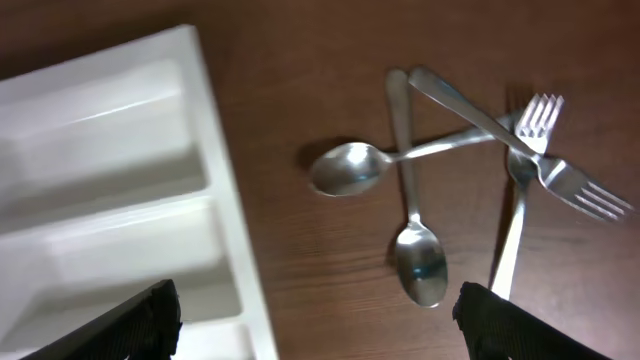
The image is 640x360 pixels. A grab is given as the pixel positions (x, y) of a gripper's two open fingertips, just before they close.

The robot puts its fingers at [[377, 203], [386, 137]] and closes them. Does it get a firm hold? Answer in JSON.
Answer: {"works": false, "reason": "slips"}

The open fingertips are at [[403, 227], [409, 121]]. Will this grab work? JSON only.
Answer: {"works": false, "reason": "misses"}

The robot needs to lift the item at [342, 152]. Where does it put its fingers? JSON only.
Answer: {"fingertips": [[337, 132], [349, 206]]}

